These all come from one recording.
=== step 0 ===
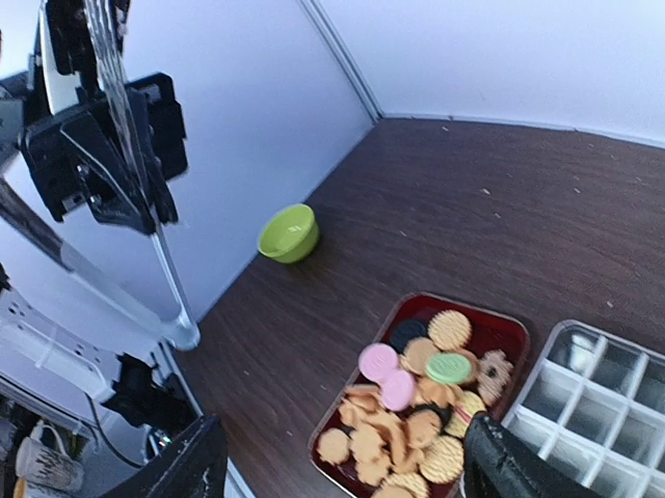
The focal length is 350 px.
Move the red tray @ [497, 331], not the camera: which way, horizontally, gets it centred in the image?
Left.
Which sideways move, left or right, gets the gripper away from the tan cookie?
Left.
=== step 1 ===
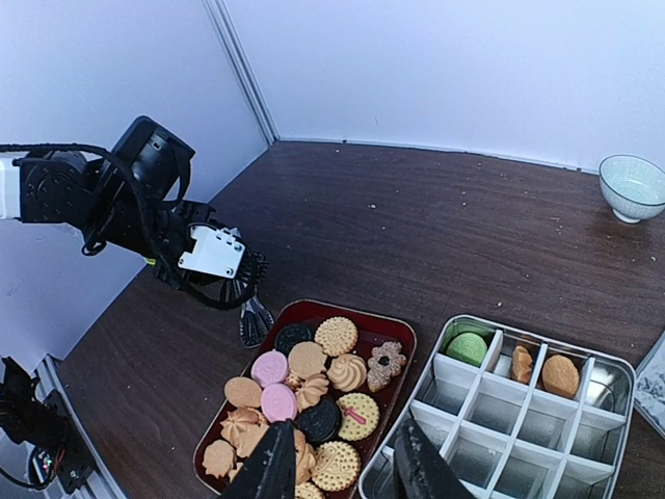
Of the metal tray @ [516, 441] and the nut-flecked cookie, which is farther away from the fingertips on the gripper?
The nut-flecked cookie.
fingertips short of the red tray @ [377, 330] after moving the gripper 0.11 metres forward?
Yep.
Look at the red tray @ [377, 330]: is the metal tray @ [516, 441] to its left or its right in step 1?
Right.
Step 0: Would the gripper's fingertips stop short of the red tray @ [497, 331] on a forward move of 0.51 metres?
Nope.
